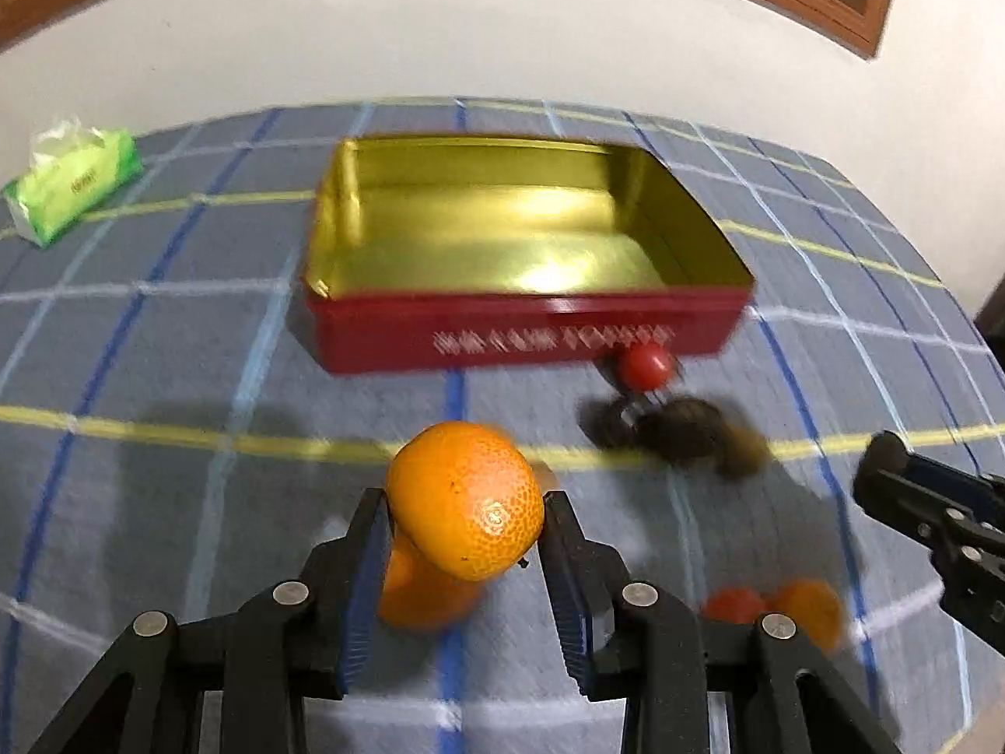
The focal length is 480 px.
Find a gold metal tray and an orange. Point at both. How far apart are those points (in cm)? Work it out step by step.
Gold metal tray: at (414, 215), depth ≈ 32.6 cm
Orange: at (462, 492), depth ≈ 10.5 cm
Gap across the image ≈ 14.6 cm
Depth gap = 32.6 − 10.5 = 22.1 cm
Total distance = √(gap across the image² + depth gap²) = √(14.6² + 22.1²) = 26.5 cm
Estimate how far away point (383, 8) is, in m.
0.496
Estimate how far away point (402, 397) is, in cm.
22.8
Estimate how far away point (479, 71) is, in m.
0.581
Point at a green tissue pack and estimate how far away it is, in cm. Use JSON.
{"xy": [78, 165], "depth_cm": 30.4}
